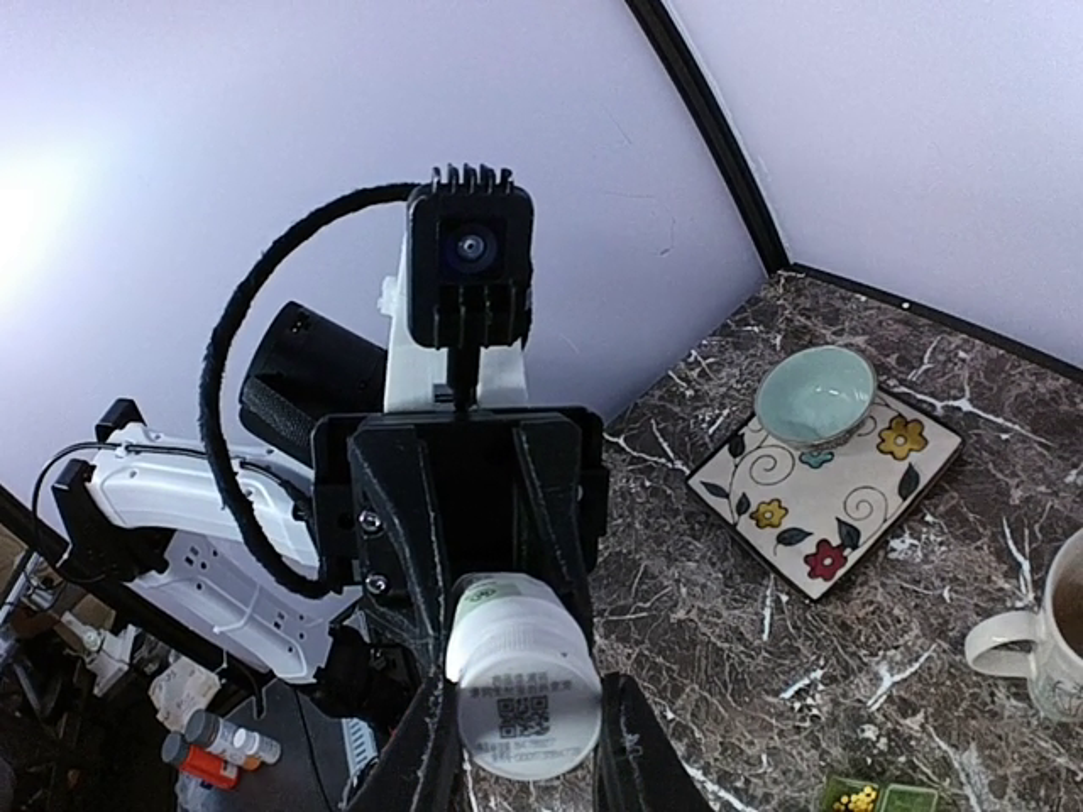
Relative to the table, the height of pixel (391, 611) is 0.359 meters.
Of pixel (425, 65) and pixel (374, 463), pixel (425, 65) is higher.
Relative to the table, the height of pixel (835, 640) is 0.000 meters.
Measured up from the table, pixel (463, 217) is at 0.424 meters.
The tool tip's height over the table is 0.378 meters.
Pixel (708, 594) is 0.000 meters above the table.
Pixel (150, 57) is 0.681 meters above the table.
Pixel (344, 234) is 0.380 meters above the table.
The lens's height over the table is 0.462 meters.
